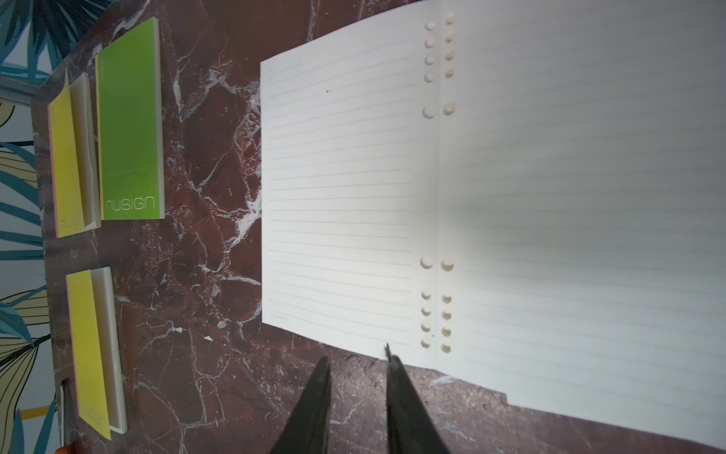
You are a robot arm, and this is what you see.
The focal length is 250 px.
depth separation the spot at (x=407, y=381) to the spot at (x=247, y=193):
15 cm.
distant one of the spot at (x=321, y=137), the spot at (x=573, y=31):
The spot at (x=321, y=137).
the spot at (x=518, y=158) distance to camera:
14 cm.
the spot at (x=471, y=104) depth:
15 cm.
Distance (the spot at (x=573, y=31), the spot at (x=247, y=193)):
24 cm.
direct distance the spot at (x=411, y=134)–the spot at (x=471, y=104):
4 cm.
the spot at (x=411, y=134) depth value:
16 cm.
